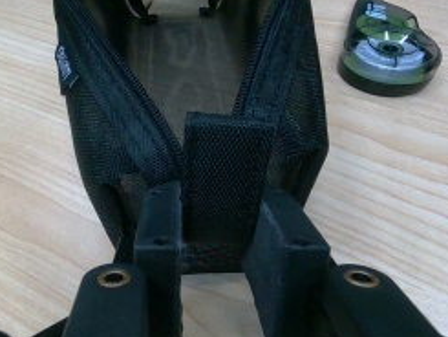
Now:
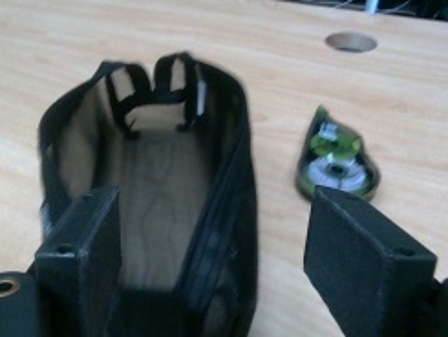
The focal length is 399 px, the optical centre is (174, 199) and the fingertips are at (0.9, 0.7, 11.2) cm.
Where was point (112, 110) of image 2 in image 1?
out of view
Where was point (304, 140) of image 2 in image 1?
[347, 23]
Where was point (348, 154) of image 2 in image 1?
[401, 33]
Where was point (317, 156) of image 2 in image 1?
[365, 36]
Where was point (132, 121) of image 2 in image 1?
[149, 2]
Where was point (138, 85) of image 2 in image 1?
out of view
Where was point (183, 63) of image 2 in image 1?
out of view
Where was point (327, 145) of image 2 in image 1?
[376, 24]
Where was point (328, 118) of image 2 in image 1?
out of view
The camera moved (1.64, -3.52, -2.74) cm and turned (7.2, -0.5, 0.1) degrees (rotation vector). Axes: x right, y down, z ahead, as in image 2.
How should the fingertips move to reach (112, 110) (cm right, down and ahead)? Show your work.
Same point in image 1: out of view, so can't triangulate
Depth by eye ≈ 28.5 cm
Right of the camera = (x - centre x) * depth / focal length = (112 - 174) * 28.5 / 399 = -4.4 cm
Down from the camera = (y - centre y) * depth / focal length = (110 - 199) * 28.5 / 399 = -6.4 cm
Offset = (right, down, depth) - fingertips = (-4.4, -6.4, 28.5) - (0.9, 0.7, 11.2) = (-5.3, -7.1, 17.3) cm
Would the fingertips close on that exact spot? no
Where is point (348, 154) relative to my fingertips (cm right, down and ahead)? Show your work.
Same point in image 1: (401, 33)
Lens distortion: small
Without the rotation = (401, 33) rotated by (-7.2, 0.5, -0.1) degrees = (396, 88)
Disparity in y = 88 - 154 = -66 px
Pixels from centre = 88 - 199 = -111 px
Depth = (focal length * move down - pixels from centre * move ahead) / disparity = (399 * (-3.52) - (-111) * (-2.74)) / (-66) = (-1404.48 - 304.14) / (-66) = -1708.62 / (-66) = 25.9 cm
Right of the camera = (x - centre x) * depth / focal length = (348 - 174) * 25.9 / 399 = 11.3 cm
Down from the camera = (y - centre y) * depth / focal length = (154 - 199) * 25.9 / 399 = -2.9 cm
Offset = (right, down, depth) - fingertips = (11.3, -2.9, 25.9) - (0.9, 0.7, 11.2) = (10.4, -3.6, 14.7) cm
Would the fingertips close on that exact spot? no
